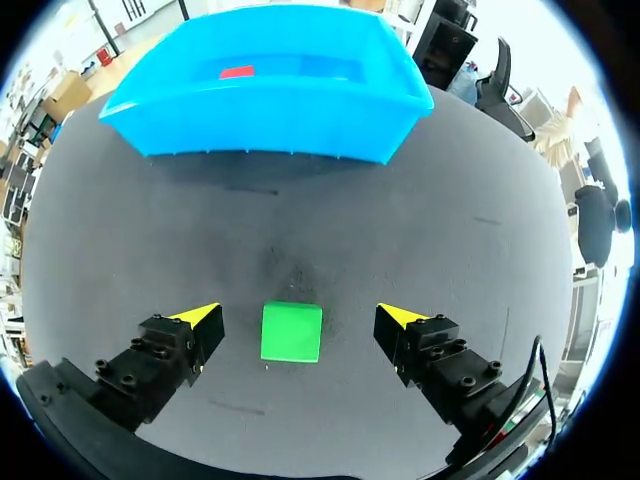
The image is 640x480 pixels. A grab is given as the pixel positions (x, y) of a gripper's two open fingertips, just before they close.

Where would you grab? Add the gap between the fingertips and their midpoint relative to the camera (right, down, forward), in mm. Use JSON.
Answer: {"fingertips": [[250, 322], [336, 326]], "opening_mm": 50, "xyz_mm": [-9, 53, 114]}

